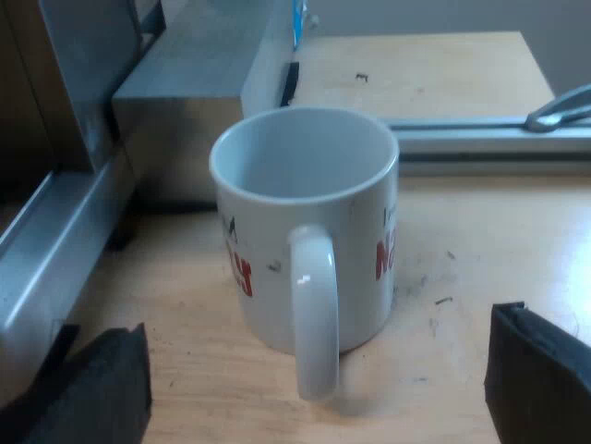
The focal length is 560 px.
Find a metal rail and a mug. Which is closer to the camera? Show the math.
Metal rail: pixel (489, 139), depth ≈ 37.2 cm
Mug: pixel (305, 231), depth ≈ 22.0 cm
Compare the depths: 22.0 < 37.2
Closer: mug
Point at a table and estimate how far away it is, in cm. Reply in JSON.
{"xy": [499, 250], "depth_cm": 32.8}
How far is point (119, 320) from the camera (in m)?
0.304
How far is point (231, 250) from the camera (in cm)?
25.7
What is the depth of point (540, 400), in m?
0.088
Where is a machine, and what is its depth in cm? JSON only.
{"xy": [55, 231], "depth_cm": 28.0}
